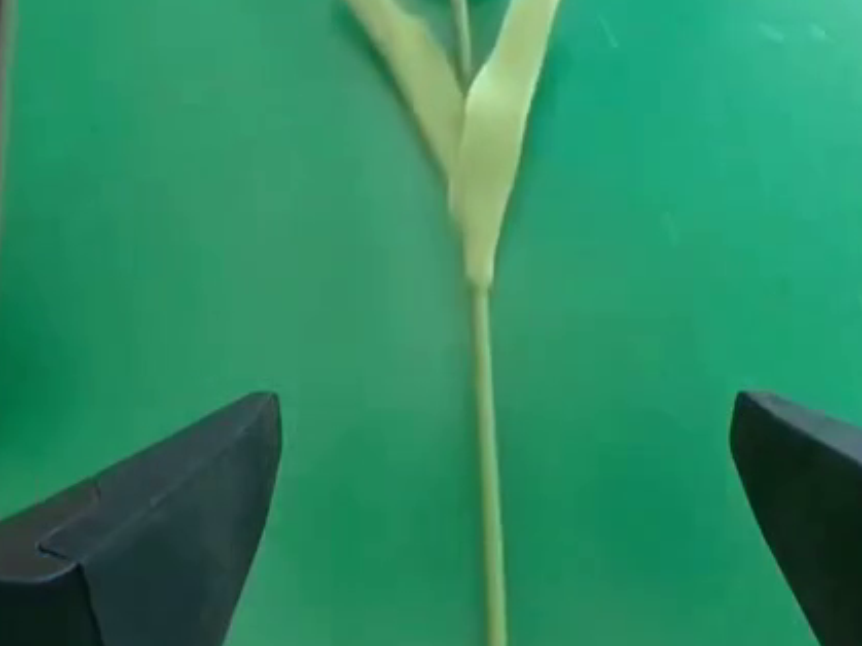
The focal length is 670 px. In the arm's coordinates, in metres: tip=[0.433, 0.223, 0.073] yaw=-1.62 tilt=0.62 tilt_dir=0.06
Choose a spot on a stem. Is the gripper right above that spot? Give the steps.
Stem: at (488, 445)
Spot straight below the gripper: (522, 451)
Error right in the image ≈ -0.009 m
Error up in the image ≈ 0.002 m
Image right, in the arm's axes = (cos(yaw), sin(yaw)) = (cos(-1.62), sin(-1.62)) = (-0.049, -0.999)
Image up, in the arm's axes = (-sin(yaw), cos(yaw)) = (0.999, -0.049)
Move = error right × image right + error up × image up = -0.009 × (-0.049, -0.999) + 0.002 × (0.999, -0.049) = (0.002, 0.009) m
New position = tip + move = (0.433, 0.223) + (0.002, 0.009) = (0.435, 0.232) m
Length of the move = √(0.002² + 0.009²) = 0.009 m
Lined up (within 0.02 m)? 0.009 < 0.02, so yes
